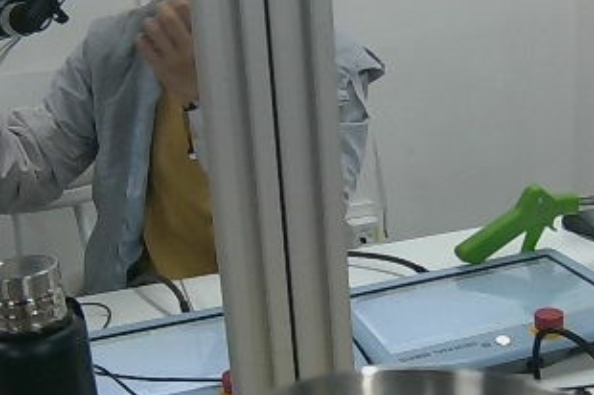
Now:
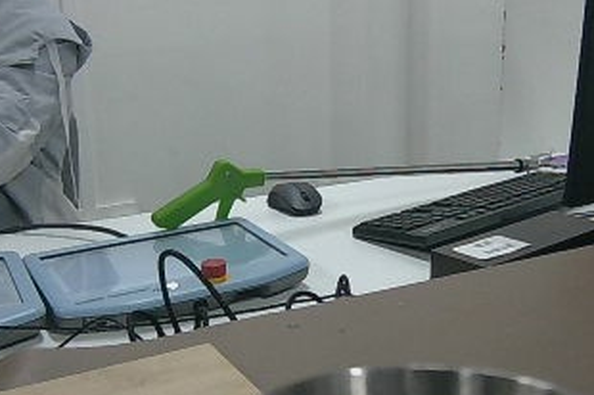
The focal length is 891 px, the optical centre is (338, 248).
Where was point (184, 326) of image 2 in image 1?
hidden
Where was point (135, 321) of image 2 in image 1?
hidden
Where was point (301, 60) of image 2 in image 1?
[545, 50]
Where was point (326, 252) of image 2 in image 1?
out of view
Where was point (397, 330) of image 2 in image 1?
out of view
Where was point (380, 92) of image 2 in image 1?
out of view
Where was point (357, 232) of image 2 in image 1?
out of view
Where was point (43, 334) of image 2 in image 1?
out of view
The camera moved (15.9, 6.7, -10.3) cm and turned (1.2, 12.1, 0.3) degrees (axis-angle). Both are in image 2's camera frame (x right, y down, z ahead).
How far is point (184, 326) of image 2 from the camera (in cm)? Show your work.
In image 1: hidden, so can't triangulate
Estimated depth: about 95.6 cm
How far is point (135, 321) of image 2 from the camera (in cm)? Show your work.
In image 1: hidden, so can't triangulate
Estimated depth: about 94.9 cm
